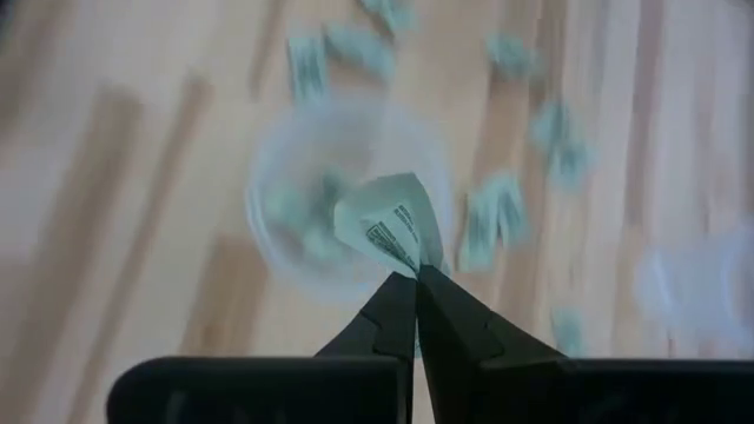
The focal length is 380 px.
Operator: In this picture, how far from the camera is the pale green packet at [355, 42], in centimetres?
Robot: 29.3 centimetres
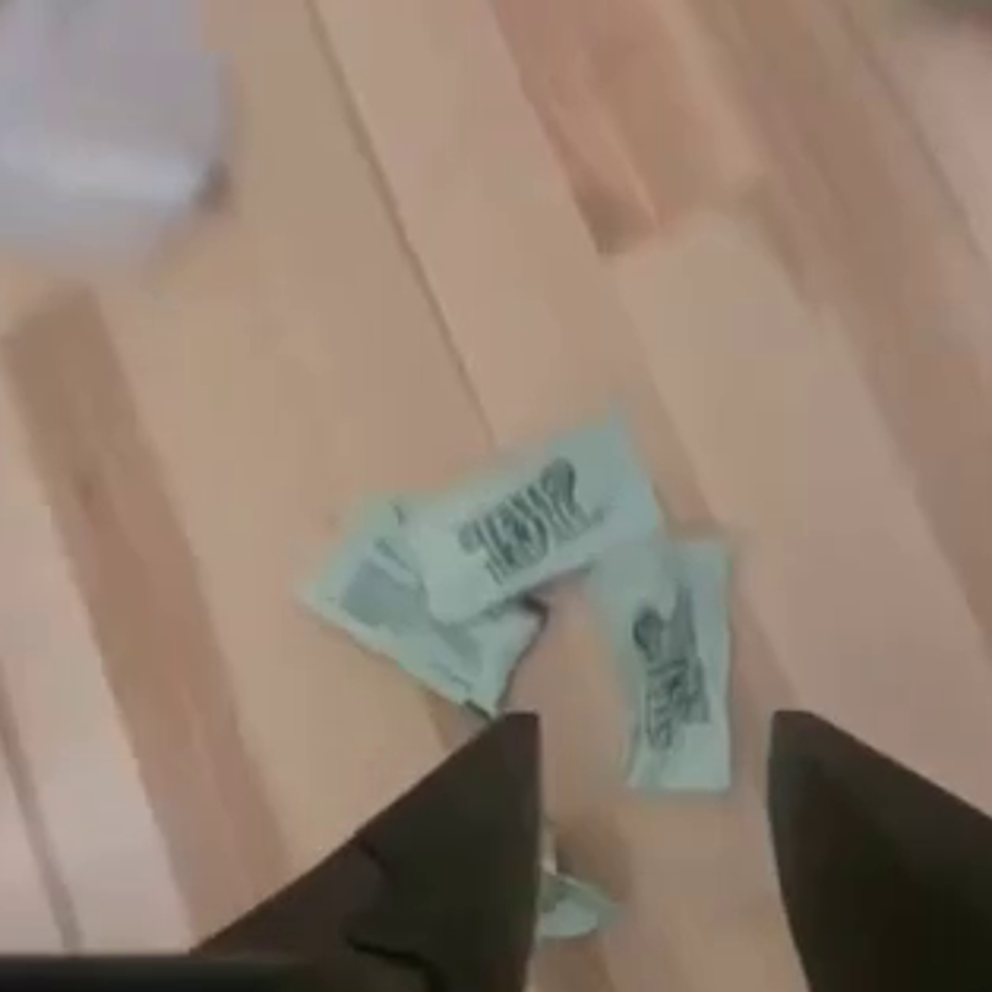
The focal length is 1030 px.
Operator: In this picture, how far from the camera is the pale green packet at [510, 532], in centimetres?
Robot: 26.6 centimetres
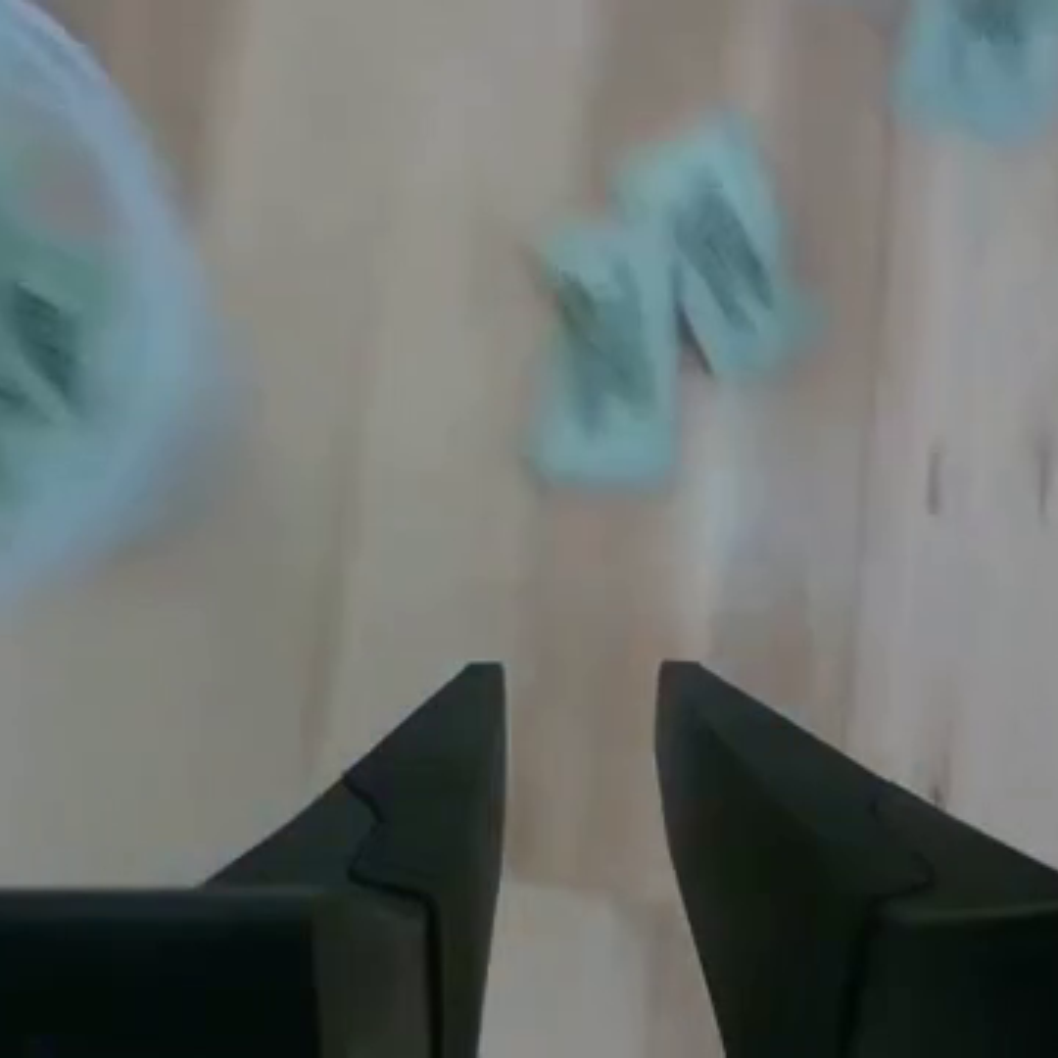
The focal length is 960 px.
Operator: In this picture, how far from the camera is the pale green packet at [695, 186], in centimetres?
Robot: 23.0 centimetres
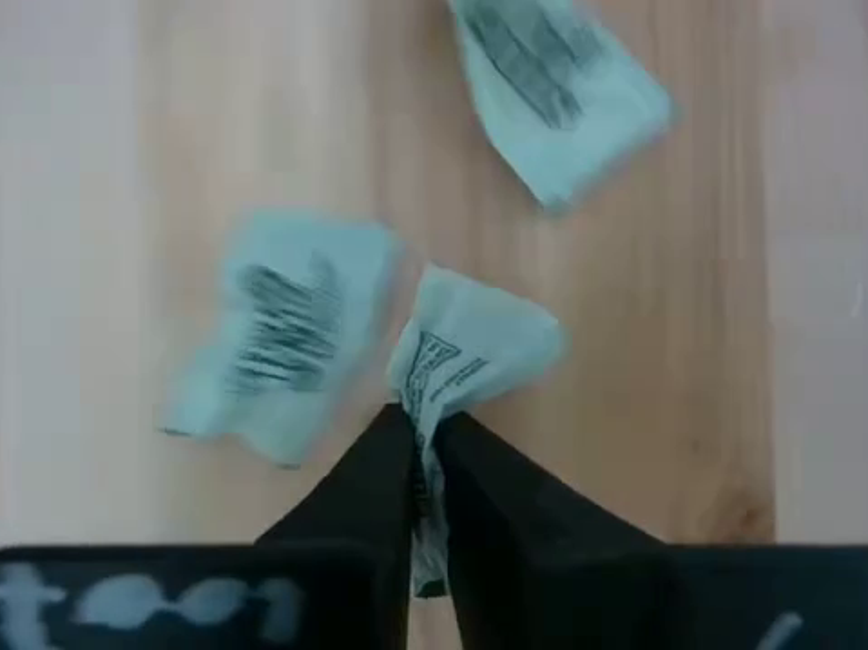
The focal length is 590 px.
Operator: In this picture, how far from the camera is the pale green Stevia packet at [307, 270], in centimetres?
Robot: 12.9 centimetres
